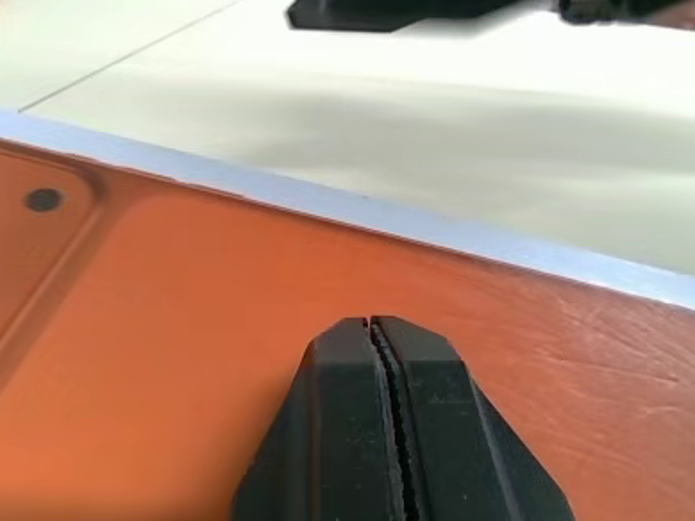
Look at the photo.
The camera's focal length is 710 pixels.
point (660, 298) depth from viewpoint: 5 inches.
farther one between point (172, 245) and point (653, 13): Point (653, 13).
larger camera distance point (672, 314) or point (481, 495): Point (672, 314).
